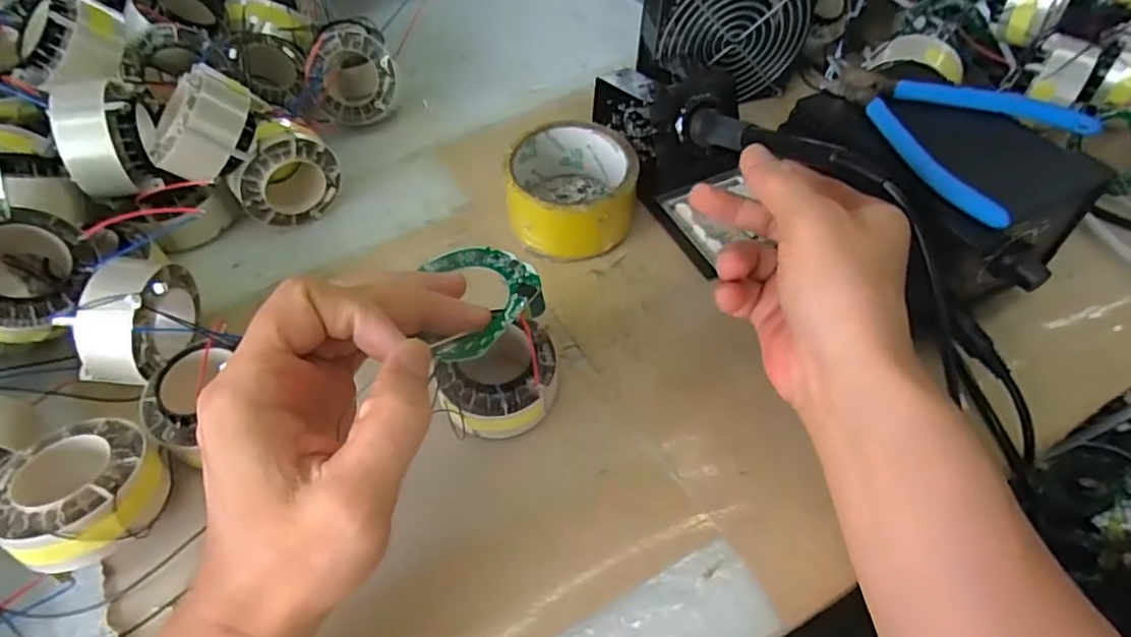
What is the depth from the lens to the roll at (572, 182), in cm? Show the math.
Opposite edges: (572, 120), (572, 261)
Actual size across the view ≈ 9.4 cm
Size in pixels = 261 − 120 = 141 px
Focal length ≈ 630 px
Depth = focal length × actual size ÷ size in pixels = 630 × 9.4 ÷ 141 = 42.0 cm
